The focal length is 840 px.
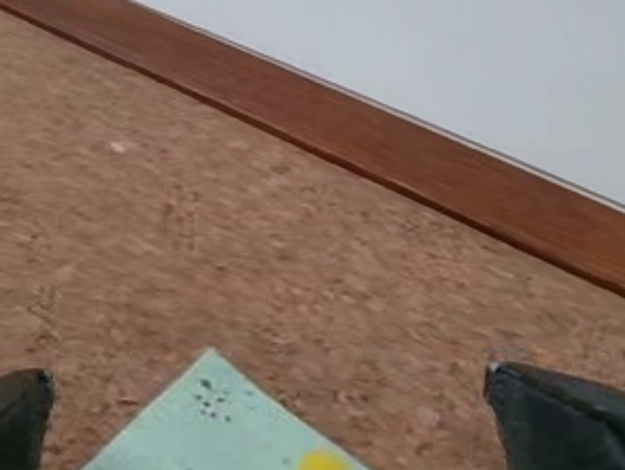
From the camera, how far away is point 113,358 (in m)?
0.13

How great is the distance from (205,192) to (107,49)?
0.158ft

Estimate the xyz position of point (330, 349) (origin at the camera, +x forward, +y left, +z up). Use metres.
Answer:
(0.134, -0.003, -0.019)

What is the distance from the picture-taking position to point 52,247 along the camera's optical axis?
0.468 feet

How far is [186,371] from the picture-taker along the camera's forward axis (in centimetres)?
12.8

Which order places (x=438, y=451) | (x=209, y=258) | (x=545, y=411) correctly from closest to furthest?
(x=545, y=411), (x=438, y=451), (x=209, y=258)

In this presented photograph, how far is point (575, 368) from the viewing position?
0.451 ft

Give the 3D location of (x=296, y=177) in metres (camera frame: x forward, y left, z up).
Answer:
(0.162, 0.003, 0.011)

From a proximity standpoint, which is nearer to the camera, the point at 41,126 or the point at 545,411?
the point at 545,411

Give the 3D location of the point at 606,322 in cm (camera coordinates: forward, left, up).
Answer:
(14.5, -4.8, -1.5)

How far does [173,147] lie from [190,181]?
1.0cm

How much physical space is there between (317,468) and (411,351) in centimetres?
3.0

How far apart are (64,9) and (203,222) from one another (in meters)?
0.07

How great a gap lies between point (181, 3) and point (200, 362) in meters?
0.12

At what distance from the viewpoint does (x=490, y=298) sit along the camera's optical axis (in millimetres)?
146

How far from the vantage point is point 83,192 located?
0.15 m

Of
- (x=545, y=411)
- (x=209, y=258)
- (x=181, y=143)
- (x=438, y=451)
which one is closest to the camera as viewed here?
(x=545, y=411)

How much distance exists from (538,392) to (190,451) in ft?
0.16

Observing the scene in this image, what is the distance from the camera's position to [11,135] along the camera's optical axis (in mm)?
162

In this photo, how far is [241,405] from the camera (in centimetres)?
12.5

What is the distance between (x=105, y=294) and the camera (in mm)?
137

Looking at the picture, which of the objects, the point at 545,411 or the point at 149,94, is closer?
the point at 545,411

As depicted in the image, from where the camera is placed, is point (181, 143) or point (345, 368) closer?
point (345, 368)
